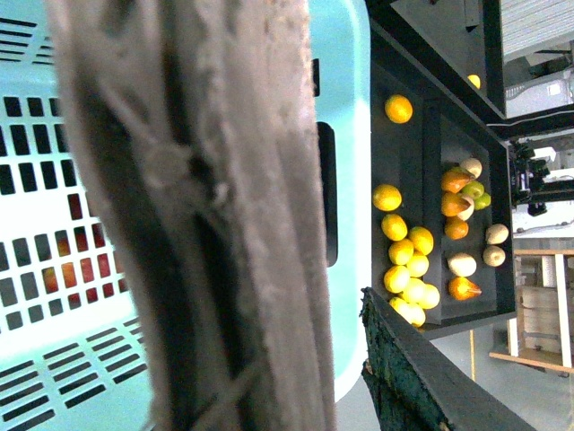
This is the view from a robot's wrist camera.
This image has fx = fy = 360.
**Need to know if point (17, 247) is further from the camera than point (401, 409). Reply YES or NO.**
YES

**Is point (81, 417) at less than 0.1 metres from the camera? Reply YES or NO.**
NO

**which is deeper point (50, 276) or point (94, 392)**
It's point (50, 276).

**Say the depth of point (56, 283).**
Close to 0.283 metres.

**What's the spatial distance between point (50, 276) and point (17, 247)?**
About 0.032 metres apart.

